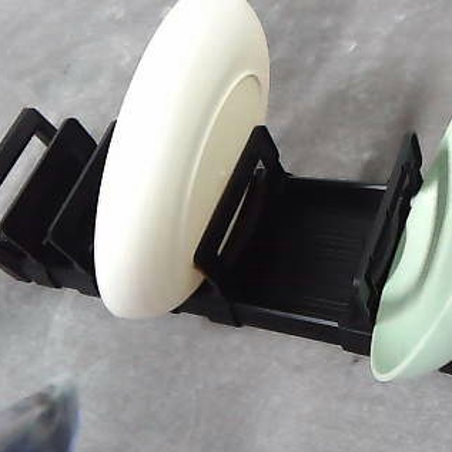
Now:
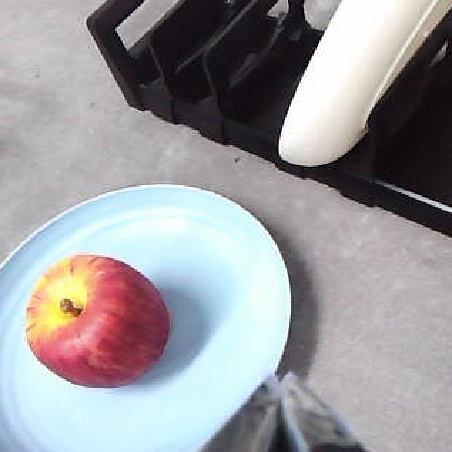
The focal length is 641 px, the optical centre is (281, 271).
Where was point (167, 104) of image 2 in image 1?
[44, 274]
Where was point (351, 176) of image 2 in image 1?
[211, 305]
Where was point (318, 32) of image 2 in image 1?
hidden
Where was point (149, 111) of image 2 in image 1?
[33, 282]
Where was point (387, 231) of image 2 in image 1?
[257, 347]
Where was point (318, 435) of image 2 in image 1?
on the gripper
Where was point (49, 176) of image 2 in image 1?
out of view
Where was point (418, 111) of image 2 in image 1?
[260, 225]
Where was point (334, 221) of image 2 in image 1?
[210, 349]
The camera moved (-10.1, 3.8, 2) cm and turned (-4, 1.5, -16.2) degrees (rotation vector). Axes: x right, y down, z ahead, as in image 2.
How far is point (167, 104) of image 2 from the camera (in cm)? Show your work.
Match in image 1: (44, 274)
Lens distortion: small
Without the rotation = (44, 274) rotated by (4, -1.5, 16.2) degrees = (39, 160)
Parallax in x = 39 - 167 = -128 px
Pixels from centre = 39 - 281 = -242 px
Depth = (focal length * move right - pixels from centre * move ahead) / parallax = (641 * (-10.1) - (-242) * 2) / (-128) = (-6474.1 - (-484)) / (-128) = -5990.1 / (-128) = 46.8 cm
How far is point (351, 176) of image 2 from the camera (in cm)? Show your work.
Match in image 1: (211, 305)
Lens distortion: small
Without the rotation = (211, 305) rotated by (4, -1.5, 16.2) degrees = (194, 238)
Parallax in x = 194 - 351 = -157 px
Pixels from centre = 194 - 281 = -87 px
Depth = (focal length * move right - pixels from centre * move ahead) / parallax = (641 * (-10.1) - (-87) * 2) / (-157) = (-6474.1 - (-174)) / (-157) = -6300.1 / (-157) = 40.1 cm
